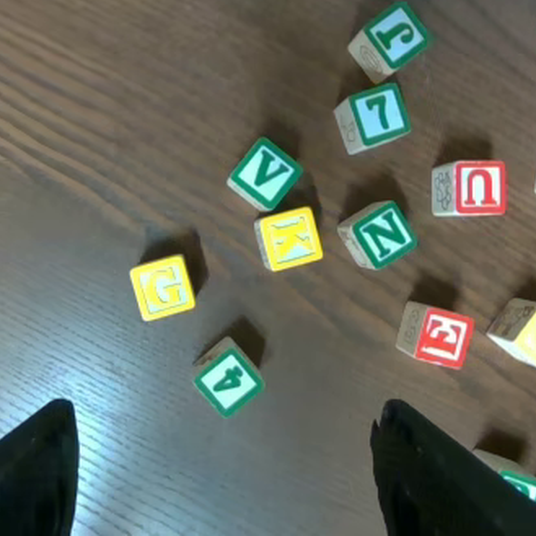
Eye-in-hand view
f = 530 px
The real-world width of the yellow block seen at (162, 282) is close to 3.1 cm.
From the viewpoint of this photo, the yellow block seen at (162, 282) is 29.0 cm away.
